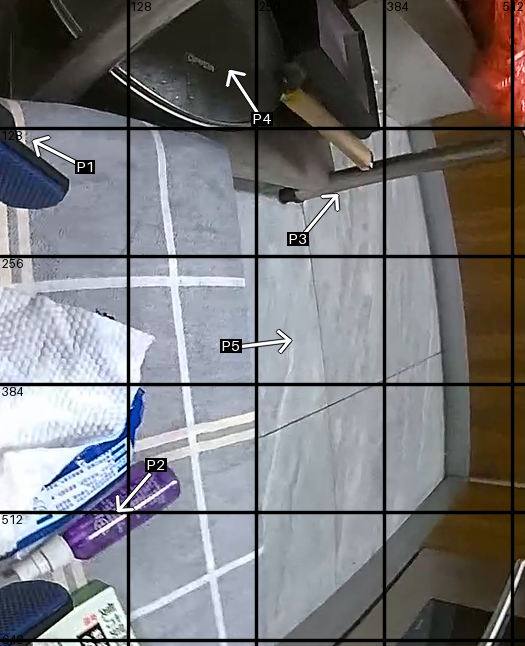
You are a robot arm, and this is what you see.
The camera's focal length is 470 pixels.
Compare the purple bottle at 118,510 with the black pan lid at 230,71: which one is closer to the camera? the purple bottle
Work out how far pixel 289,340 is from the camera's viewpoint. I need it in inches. roughly 33.2 inches
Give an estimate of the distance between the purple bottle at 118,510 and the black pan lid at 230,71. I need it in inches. roughly 16.3 inches
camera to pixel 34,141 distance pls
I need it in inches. roughly 10.4 inches
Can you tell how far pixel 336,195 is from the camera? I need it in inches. roughly 40.6 inches
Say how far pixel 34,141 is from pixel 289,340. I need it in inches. roughly 24.8 inches
